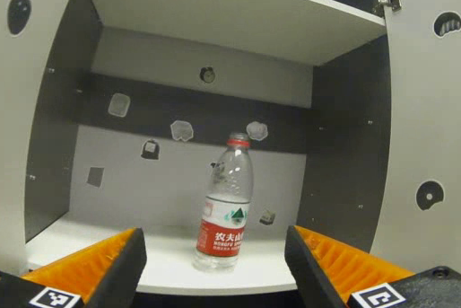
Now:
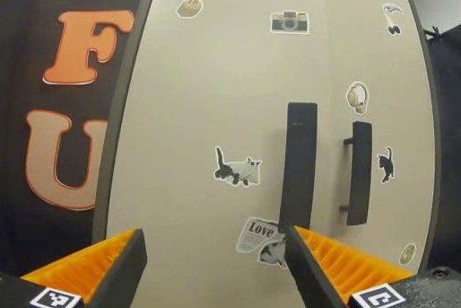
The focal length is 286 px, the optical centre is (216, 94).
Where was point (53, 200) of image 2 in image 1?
hidden
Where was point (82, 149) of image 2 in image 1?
hidden
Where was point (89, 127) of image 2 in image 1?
hidden
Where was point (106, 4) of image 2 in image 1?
out of view
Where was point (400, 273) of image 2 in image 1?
on the gripper
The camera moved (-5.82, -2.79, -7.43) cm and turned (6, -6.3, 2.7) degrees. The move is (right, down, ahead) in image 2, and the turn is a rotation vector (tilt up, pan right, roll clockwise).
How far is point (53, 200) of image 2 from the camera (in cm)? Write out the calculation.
Match in image 1: hidden, so can't triangulate
Estimated depth ≈ 74.9 cm
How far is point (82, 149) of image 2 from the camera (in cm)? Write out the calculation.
Match in image 1: hidden, so can't triangulate
Estimated depth ≈ 79.1 cm
